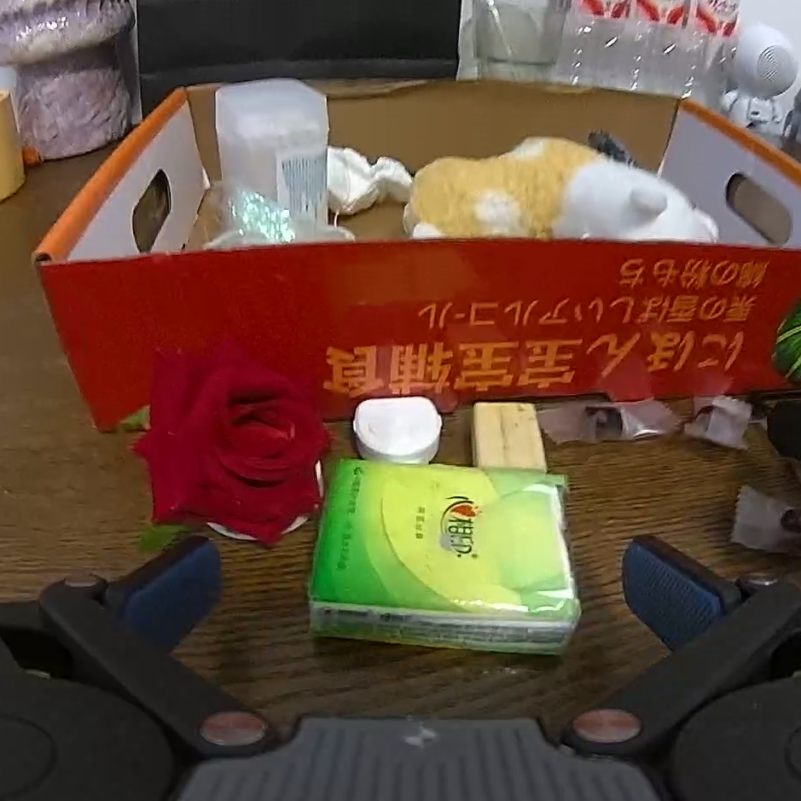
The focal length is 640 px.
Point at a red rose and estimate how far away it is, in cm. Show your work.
Position in the image: (234, 445)
Edge pixels: (216, 531), (251, 358)
Apparent size = √((251 − 216)² + (531 − 358)²) = 177 px
True size ≈ 4.7 cm
Distance from the camera = focal length × true size ÷ apparent size = 640 × 4.7 ÷ 177 = 17.0 cm
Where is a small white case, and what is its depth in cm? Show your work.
Position in the image: (395, 429)
Edge pixels: (352, 430), (441, 430)
Apparent size = 441 − 352 = 89 px
True size ≈ 2.9 cm
Distance from the camera = focal length × true size ÷ apparent size = 640 × 2.9 ÷ 89 = 20.9 cm
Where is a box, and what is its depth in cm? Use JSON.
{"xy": [511, 318], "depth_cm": 20.2}
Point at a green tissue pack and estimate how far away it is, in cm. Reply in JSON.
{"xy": [444, 552], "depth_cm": 15.7}
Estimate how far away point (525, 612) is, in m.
0.146
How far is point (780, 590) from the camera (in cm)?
8.8
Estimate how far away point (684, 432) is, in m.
0.226
